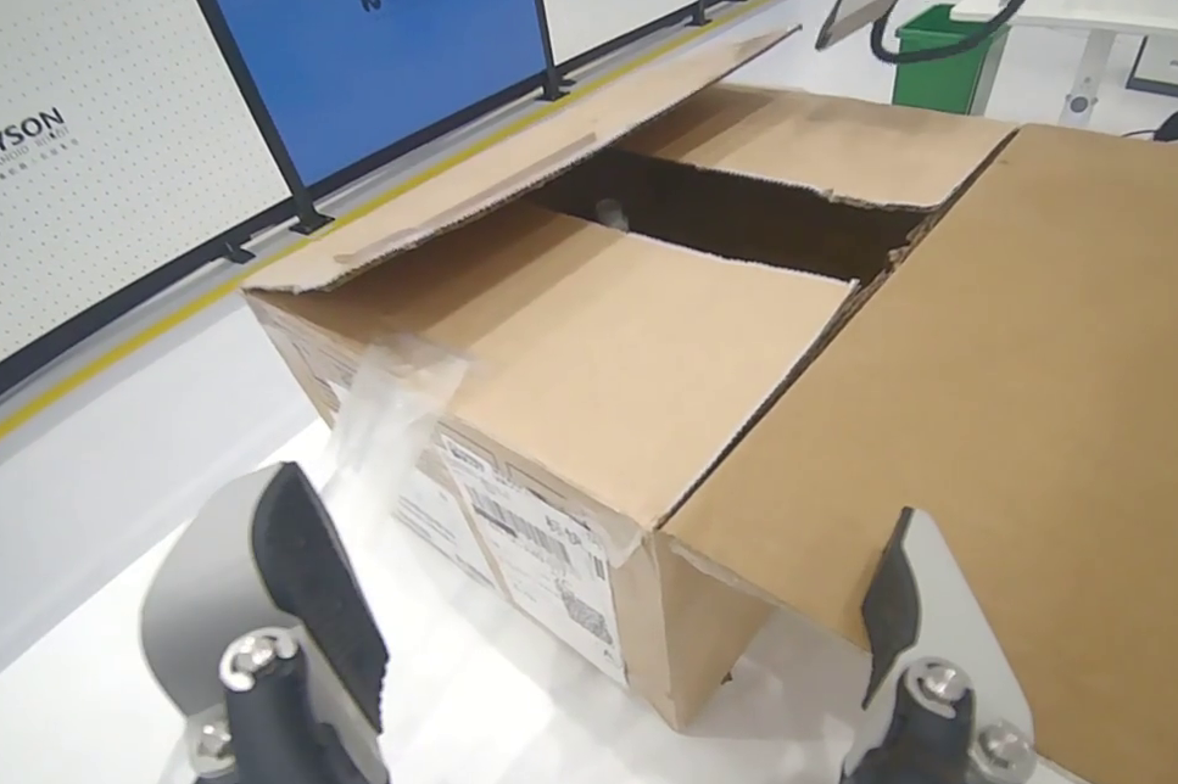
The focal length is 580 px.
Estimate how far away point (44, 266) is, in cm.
169.8
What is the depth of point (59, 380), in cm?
178.3
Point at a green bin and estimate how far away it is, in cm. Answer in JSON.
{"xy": [954, 84], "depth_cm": 152.6}
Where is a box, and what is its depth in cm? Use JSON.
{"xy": [839, 317], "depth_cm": 18.3}
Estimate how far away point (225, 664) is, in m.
0.07
